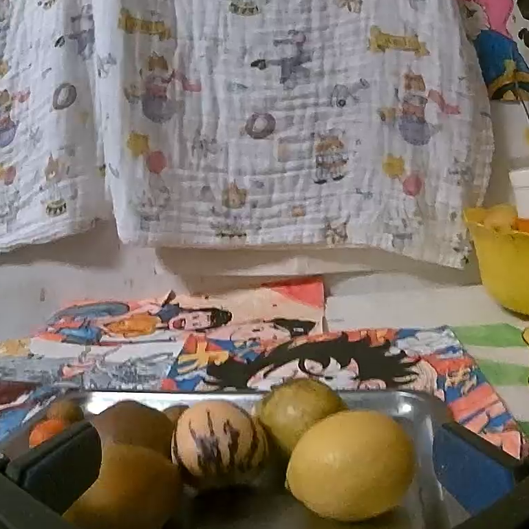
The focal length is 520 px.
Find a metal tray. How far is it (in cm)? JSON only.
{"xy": [251, 525], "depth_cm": 24.7}
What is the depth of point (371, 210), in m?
0.591
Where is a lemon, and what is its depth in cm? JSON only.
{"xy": [350, 470], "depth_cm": 22.4}
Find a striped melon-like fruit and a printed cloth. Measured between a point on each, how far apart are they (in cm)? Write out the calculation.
Striped melon-like fruit: pixel (220, 448), depth ≈ 26.1 cm
Printed cloth: pixel (224, 25), depth ≈ 55.7 cm
Difference across the image ≈ 41.2 cm
Depth difference = 55.7 − 26.1 = 29.6 cm
Straight-line distance = √(difference across the image² + depth difference²) = √(41.2² + 29.6²) = 50.7 cm
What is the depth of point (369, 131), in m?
0.566
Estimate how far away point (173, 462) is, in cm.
27.2
